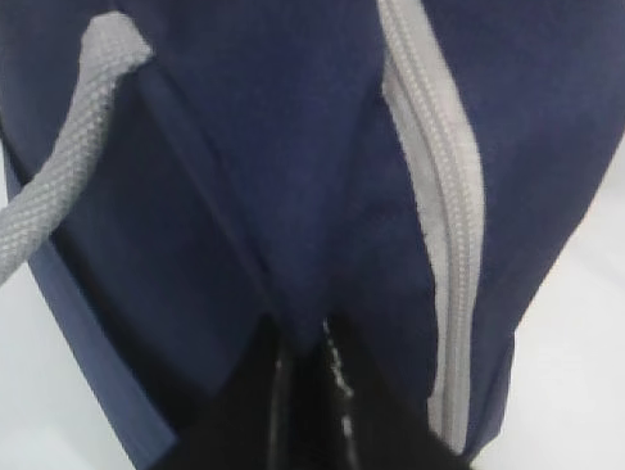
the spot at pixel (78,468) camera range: 29 cm.
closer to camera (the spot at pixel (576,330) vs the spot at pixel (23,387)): The spot at pixel (23,387).
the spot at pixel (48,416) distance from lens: 30 cm.
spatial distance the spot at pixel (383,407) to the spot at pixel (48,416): 26 cm.
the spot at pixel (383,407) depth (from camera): 9 cm.
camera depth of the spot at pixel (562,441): 33 cm.
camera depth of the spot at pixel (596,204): 41 cm.
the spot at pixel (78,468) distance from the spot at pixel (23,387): 5 cm.
